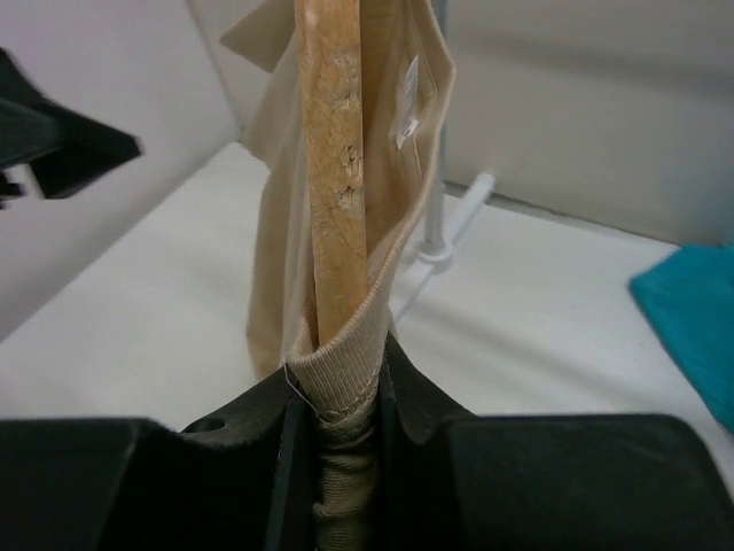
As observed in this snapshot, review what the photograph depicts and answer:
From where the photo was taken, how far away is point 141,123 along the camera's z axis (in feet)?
2.668

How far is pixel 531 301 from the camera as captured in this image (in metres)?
0.606

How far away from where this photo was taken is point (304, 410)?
0.085 metres

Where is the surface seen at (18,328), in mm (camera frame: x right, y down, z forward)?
(-552, 79, 705)

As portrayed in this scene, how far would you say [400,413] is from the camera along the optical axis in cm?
7.9

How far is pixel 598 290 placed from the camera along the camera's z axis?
60.1cm

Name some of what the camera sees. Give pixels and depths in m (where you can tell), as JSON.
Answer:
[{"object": "hanger", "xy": [335, 172]}, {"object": "ribbed collar", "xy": [344, 390], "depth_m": 0.092}]

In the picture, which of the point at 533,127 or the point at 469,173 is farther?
the point at 469,173

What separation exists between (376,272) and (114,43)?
0.846 m

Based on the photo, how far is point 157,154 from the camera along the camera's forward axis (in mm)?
861

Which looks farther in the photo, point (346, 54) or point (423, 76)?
point (423, 76)

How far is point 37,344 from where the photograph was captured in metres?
0.677

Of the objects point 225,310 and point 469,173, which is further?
point 469,173

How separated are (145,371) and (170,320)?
0.084m

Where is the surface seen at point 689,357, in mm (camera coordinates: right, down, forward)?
(368, 90, 515)

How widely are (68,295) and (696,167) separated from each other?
0.944 m

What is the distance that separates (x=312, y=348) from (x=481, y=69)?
25.13 inches

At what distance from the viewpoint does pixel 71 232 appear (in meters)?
0.776
